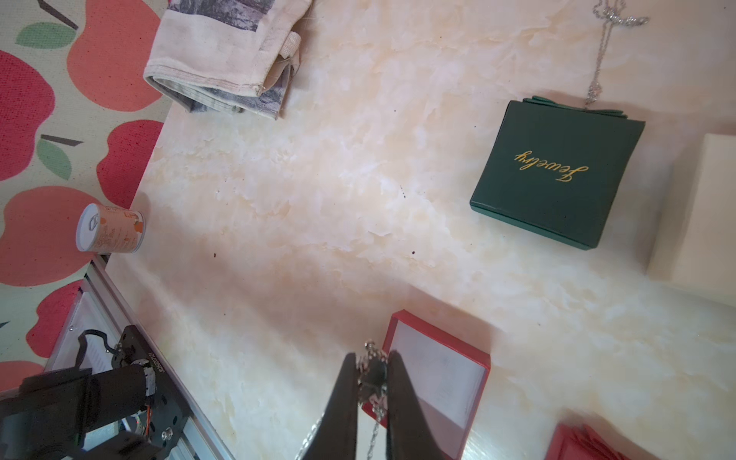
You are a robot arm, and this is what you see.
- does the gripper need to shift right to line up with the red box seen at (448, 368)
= Yes.
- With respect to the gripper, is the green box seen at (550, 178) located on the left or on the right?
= right
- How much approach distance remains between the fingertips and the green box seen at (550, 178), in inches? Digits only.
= 4.6
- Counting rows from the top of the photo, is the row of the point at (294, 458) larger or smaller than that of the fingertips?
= Larger.
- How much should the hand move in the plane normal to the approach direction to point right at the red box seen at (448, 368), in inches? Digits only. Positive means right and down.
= 2.6, 4.5
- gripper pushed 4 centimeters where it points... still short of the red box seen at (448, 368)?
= Yes.
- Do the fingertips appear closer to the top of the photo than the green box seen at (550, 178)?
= No.
